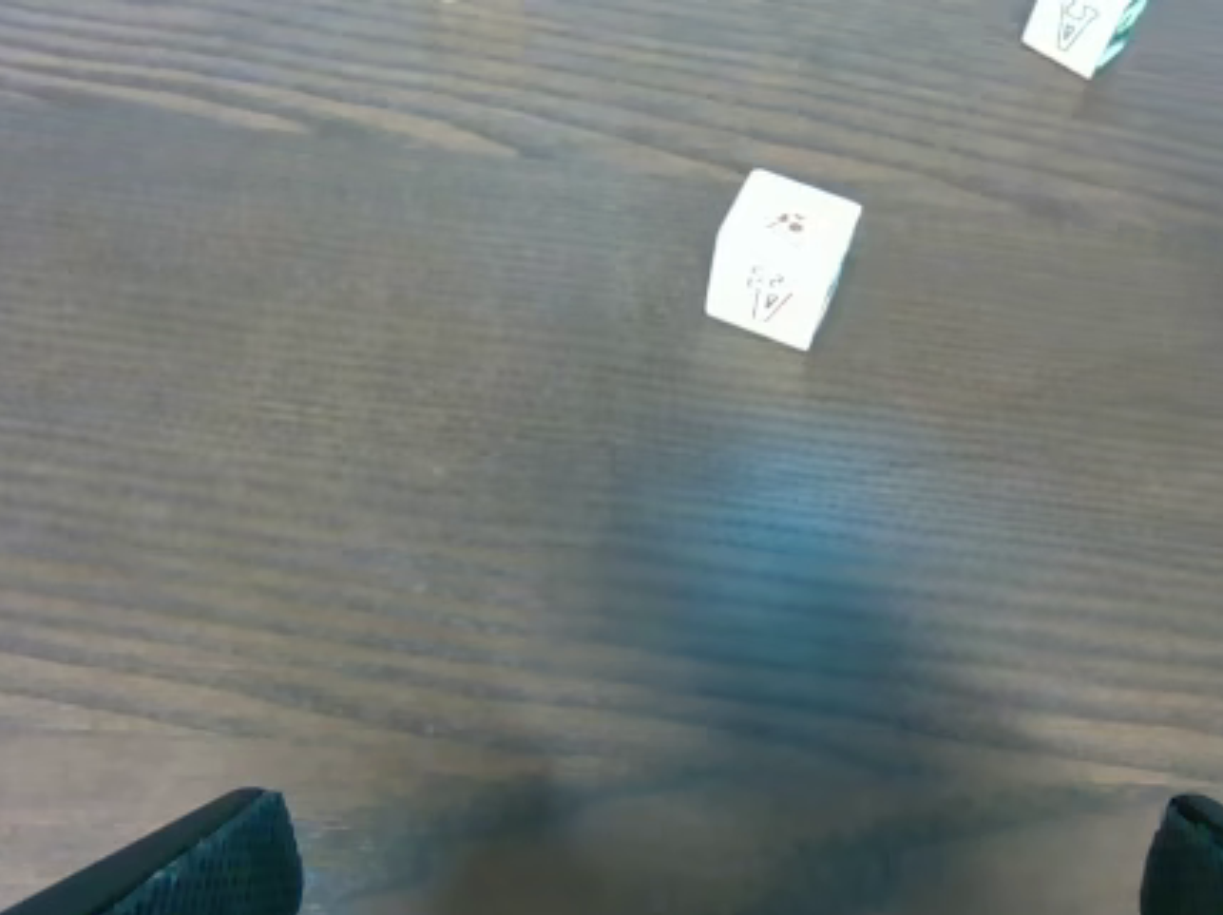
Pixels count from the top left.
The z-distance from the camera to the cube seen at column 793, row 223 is 232 millimeters.
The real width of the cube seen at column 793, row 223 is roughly 31 millimeters.
